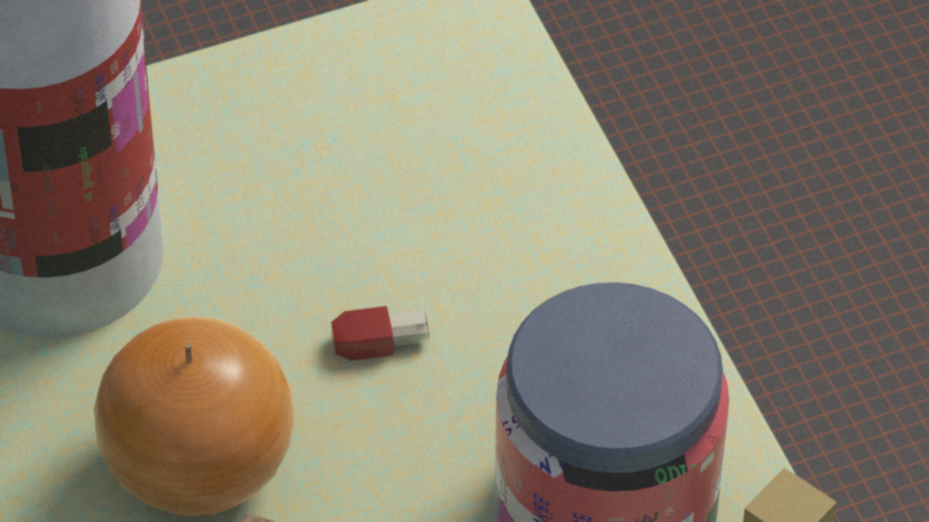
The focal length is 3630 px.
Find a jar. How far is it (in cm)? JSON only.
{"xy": [610, 411], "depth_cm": 134.2}
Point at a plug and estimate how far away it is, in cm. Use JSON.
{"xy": [377, 332], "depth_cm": 146.8}
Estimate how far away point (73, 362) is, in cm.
147.5
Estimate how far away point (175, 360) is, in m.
1.386
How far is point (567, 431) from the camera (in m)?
1.337
